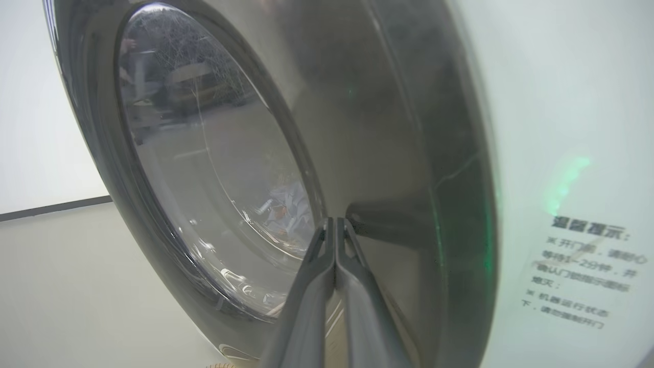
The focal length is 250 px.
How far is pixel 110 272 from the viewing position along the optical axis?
797 mm

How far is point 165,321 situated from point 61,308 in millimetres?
361

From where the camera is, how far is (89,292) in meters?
0.717

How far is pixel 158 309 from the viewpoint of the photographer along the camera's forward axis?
0.648 metres

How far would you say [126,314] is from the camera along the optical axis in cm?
64.0

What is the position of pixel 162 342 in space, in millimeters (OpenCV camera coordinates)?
(-387, 373, 562)

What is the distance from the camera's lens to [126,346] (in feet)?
1.814

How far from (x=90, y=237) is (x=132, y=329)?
0.576 meters

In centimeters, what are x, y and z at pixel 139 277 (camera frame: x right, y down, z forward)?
(-59.6, 30.1, 76.4)

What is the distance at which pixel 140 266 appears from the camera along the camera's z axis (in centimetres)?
81.2

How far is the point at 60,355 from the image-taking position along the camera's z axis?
1.751 ft

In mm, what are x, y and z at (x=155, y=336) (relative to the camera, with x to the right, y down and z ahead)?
(-416, 370, 577)

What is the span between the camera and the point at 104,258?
842 mm

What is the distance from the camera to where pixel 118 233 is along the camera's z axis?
93.5 centimetres
